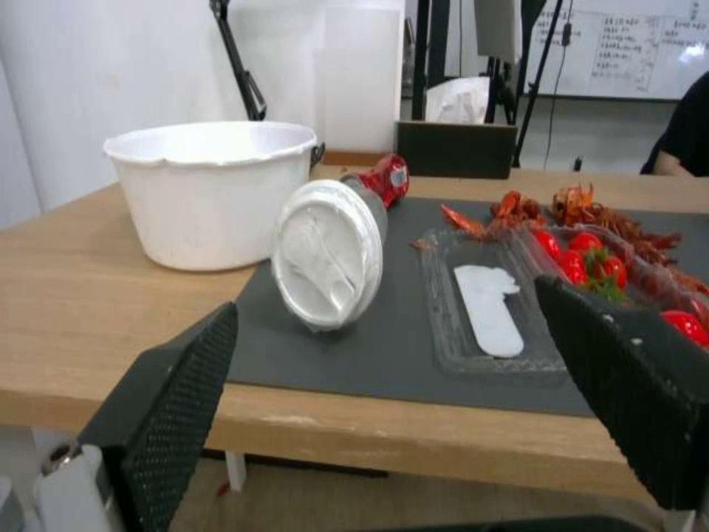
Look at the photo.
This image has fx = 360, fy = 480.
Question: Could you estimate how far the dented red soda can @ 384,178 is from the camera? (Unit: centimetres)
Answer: Approximately 50.3 cm.

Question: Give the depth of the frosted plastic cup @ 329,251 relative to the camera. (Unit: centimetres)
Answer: 26.3 cm or so.

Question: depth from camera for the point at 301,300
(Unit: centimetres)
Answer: About 27.6 cm.

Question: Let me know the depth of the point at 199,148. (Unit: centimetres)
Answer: 49.3 cm from the camera.

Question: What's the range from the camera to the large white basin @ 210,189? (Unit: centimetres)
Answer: Estimated at 33.2 cm.

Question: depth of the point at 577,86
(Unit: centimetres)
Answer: 228.8 cm, roughly.

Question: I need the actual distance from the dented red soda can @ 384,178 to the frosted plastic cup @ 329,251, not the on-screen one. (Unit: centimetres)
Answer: I get 26.2 cm.

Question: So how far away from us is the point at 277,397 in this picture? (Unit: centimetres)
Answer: 24.5 cm, roughly.

